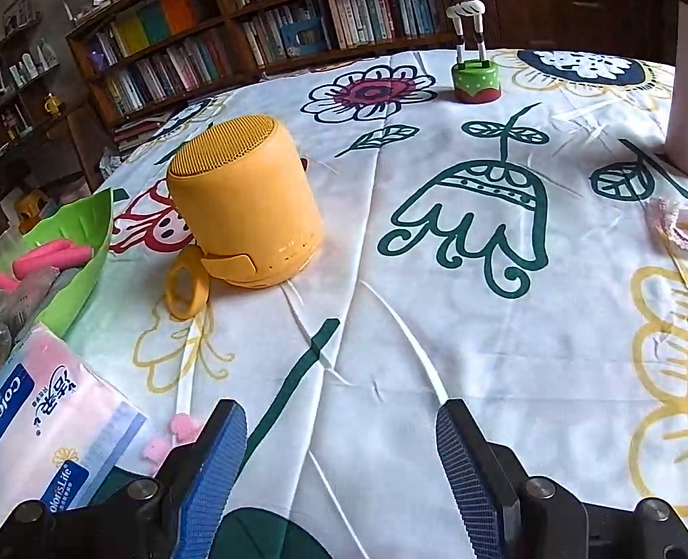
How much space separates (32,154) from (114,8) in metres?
1.433

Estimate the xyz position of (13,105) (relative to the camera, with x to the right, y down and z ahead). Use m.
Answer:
(-1.905, -1.039, 1.682)

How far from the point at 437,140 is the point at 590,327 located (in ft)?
0.631

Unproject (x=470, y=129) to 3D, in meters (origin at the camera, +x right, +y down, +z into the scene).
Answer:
(0.101, -0.121, 0.307)

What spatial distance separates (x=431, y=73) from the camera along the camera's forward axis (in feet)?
1.379

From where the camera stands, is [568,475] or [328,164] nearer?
[568,475]

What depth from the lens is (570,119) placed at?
0.293 meters

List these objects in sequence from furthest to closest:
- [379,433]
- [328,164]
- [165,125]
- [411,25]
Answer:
1. [411,25]
2. [165,125]
3. [328,164]
4. [379,433]

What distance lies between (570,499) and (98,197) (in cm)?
38.9

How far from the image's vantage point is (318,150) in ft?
1.116

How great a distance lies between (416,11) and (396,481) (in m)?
1.472

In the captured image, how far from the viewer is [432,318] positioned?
0.192 meters

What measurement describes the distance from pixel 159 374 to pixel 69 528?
0.509 ft

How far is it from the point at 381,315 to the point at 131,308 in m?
0.174

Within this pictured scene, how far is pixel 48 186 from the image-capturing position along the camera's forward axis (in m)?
2.218

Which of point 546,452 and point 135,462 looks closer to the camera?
point 546,452

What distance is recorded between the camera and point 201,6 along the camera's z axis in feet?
4.232

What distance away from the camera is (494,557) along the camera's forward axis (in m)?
0.064

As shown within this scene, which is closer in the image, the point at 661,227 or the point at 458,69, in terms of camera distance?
the point at 661,227

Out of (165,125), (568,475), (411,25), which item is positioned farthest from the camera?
(411,25)

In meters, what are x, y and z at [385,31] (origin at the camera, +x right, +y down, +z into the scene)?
(0.144, -0.875, 1.271)

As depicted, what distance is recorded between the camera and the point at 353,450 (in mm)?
157

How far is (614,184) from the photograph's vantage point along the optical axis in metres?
0.227
